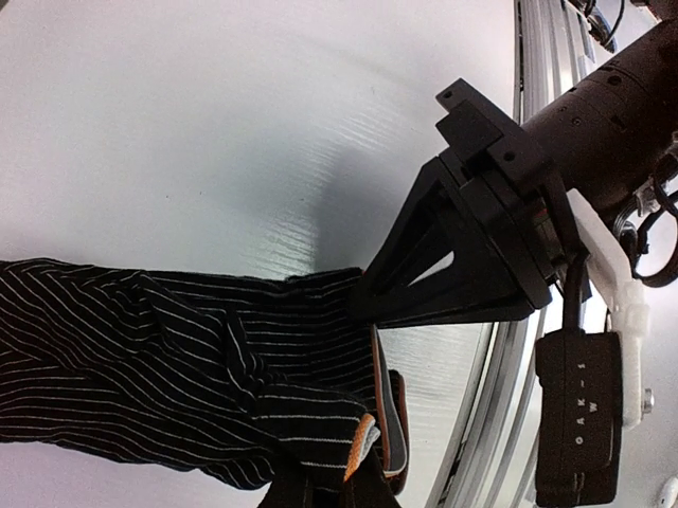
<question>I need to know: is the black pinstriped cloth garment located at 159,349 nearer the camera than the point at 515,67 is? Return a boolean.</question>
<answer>true</answer>
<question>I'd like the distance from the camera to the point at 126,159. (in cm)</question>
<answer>15.7</answer>
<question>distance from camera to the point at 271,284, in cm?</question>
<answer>16.7</answer>
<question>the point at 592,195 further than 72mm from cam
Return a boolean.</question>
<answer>true</answer>
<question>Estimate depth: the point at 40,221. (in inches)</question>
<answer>5.5</answer>
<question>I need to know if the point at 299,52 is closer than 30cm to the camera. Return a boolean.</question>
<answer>true</answer>
